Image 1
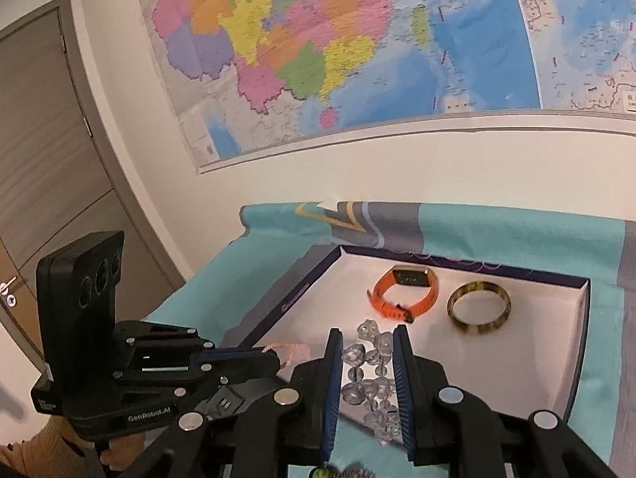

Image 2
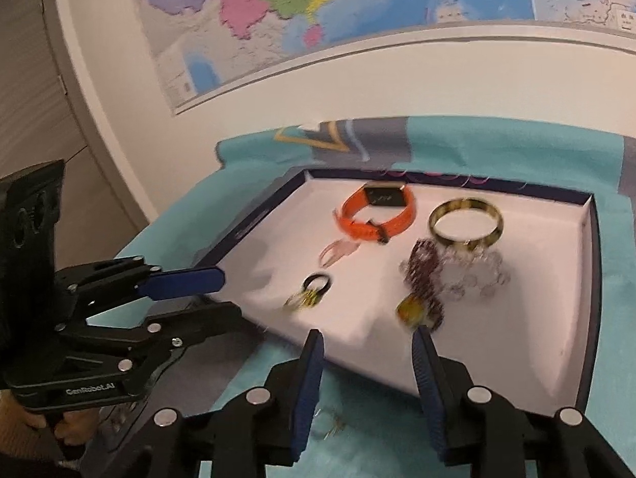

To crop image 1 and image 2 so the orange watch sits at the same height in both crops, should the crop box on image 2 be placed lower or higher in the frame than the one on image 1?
Higher
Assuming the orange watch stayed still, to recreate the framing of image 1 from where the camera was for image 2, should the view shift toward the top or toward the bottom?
Toward the top
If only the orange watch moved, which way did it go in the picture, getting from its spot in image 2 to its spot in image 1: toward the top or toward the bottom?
Toward the bottom
